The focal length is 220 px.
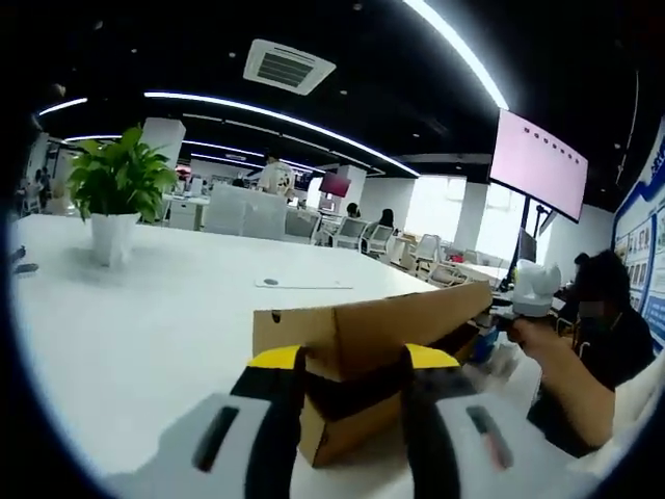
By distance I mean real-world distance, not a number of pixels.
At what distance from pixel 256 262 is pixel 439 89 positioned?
2.781 meters

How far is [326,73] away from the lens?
1.812 metres

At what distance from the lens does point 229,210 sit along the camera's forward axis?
101.1 cm

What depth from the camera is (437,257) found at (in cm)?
352.7

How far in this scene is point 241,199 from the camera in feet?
3.437

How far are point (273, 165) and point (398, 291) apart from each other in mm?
2451

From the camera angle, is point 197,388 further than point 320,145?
No

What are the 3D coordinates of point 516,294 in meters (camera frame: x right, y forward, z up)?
(0.231, 0.231, -0.058)

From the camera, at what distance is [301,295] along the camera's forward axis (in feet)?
1.698

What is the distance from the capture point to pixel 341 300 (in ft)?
1.794

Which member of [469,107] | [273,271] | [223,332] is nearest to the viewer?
[223,332]

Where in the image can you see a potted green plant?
[114,187]

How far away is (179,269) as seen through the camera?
0.434m

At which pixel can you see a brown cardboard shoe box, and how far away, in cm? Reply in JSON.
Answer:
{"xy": [364, 333], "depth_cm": 10.7}

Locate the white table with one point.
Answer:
(156, 312)

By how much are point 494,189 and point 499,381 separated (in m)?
5.112

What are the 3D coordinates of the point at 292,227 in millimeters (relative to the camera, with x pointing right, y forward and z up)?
(-639, 2412, 290)

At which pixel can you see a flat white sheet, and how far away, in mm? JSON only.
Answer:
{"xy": [301, 283], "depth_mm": 602}

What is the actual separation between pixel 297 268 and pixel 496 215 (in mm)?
4830

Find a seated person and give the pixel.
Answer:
(603, 333)

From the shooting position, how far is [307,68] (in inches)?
68.07

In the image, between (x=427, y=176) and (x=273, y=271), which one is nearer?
(x=273, y=271)
